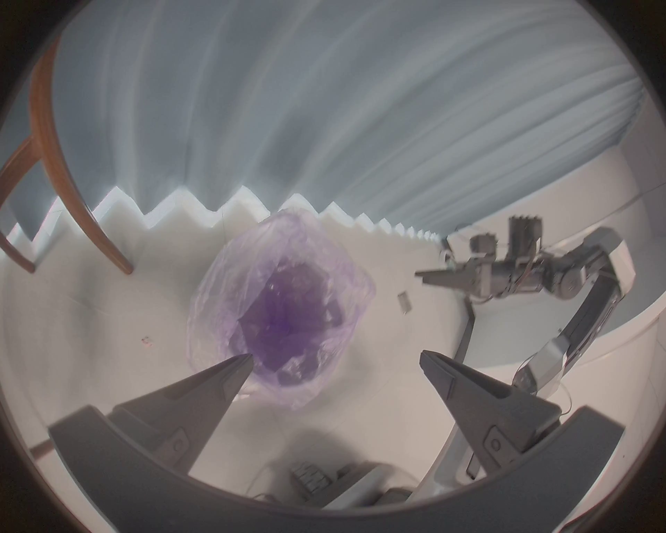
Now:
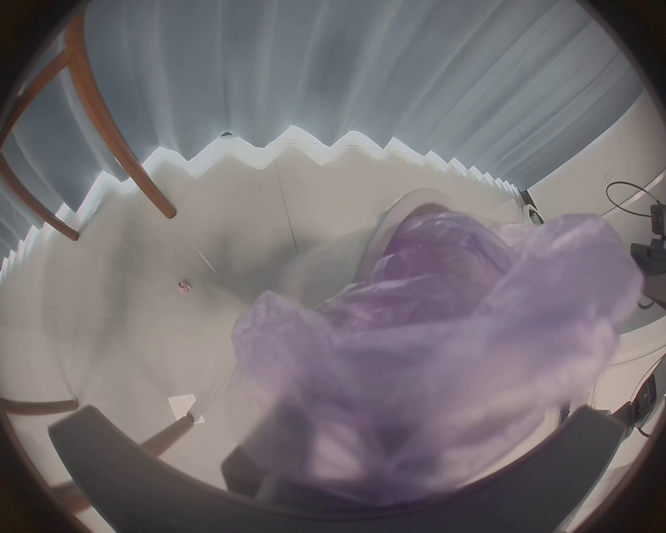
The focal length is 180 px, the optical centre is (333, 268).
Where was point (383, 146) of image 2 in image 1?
[320, 211]
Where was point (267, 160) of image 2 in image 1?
[217, 219]
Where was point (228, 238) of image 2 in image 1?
[181, 300]
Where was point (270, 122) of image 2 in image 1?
[225, 191]
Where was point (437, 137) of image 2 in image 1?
[368, 206]
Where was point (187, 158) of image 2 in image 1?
[144, 212]
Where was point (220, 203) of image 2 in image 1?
[173, 264]
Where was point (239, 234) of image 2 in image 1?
[191, 297]
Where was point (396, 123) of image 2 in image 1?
[334, 196]
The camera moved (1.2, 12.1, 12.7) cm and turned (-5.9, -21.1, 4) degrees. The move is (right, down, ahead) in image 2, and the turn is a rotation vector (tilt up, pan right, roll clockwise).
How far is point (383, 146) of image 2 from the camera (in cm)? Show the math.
Match in image 1: (320, 211)
Lens distortion: too large to triangulate
Estimated depth ≈ 55.1 cm
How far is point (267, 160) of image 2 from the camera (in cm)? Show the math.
Match in image 1: (217, 219)
Lens distortion: too large to triangulate
Estimated depth ≈ 44.4 cm
